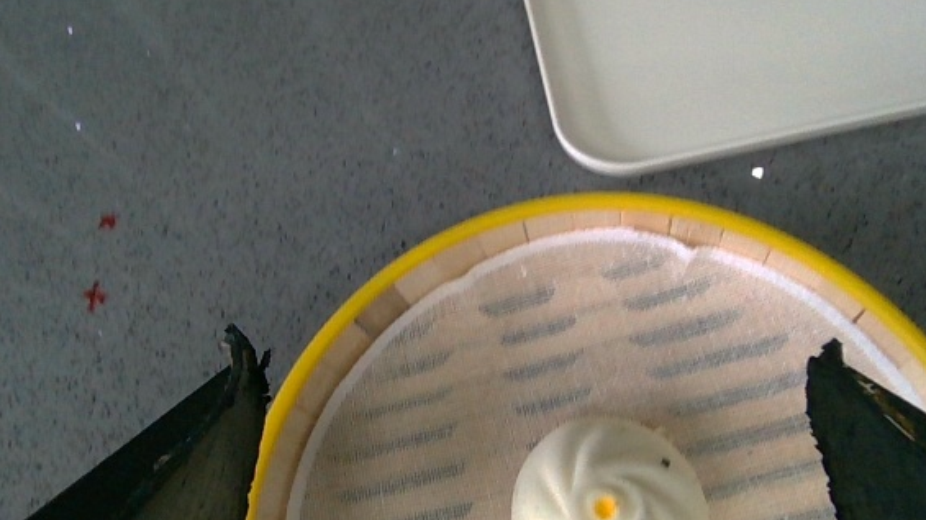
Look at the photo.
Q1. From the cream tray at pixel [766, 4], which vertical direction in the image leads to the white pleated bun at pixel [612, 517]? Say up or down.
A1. down

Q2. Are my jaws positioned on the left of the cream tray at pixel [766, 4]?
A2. yes

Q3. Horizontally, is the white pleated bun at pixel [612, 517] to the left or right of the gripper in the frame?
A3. right

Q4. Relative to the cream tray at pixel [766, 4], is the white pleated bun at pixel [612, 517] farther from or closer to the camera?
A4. closer

